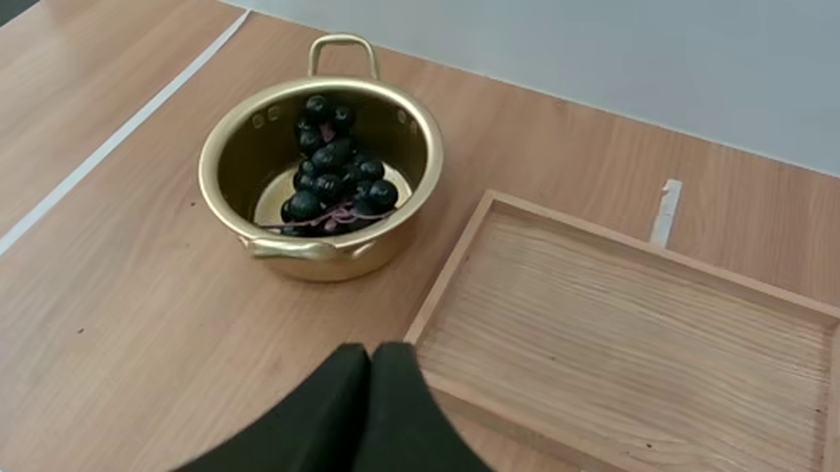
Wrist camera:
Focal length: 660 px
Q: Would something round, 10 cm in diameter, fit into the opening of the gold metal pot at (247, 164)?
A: yes
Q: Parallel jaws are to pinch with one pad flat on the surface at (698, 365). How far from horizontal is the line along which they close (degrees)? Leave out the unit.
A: 90
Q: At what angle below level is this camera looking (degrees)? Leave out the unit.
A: 53
